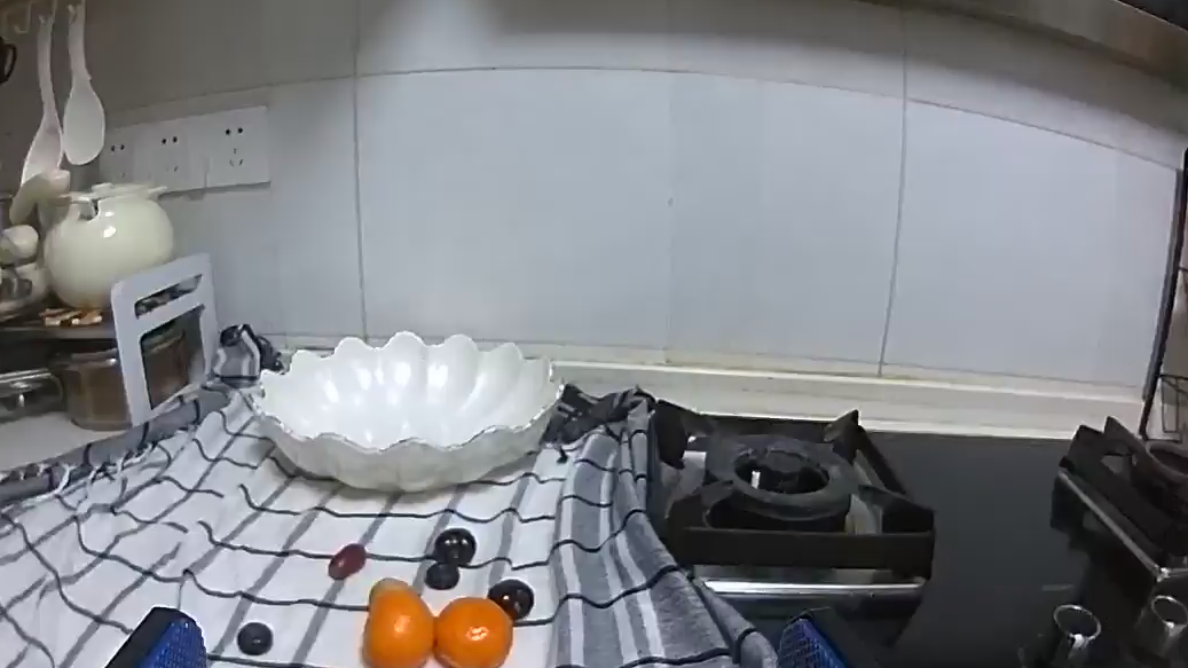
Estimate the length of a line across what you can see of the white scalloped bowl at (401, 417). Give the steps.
True size ≈ 27.1 cm
Edge pixels: (254, 411), (551, 411)
Size in the image = 551 − 254 = 297 px
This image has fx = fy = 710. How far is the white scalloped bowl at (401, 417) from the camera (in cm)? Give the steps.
Depth = focal length × true size ÷ size in the image = 710 × 27.1 ÷ 297 = 64.8 cm
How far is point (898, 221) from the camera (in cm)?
64.7
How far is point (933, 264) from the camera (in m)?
0.653
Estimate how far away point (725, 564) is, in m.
0.425
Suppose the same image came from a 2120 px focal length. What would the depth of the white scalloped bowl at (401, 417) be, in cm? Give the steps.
Depth = focal length × true size ÷ size in the image = 2120 × 27.1 ÷ 297 = 193.4 cm
